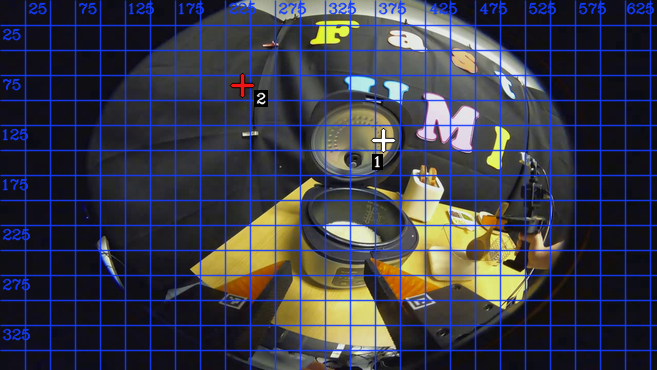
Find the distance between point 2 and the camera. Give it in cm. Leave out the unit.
60.7

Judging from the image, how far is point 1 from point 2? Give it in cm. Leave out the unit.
80.5

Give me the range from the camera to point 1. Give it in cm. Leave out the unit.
34.6

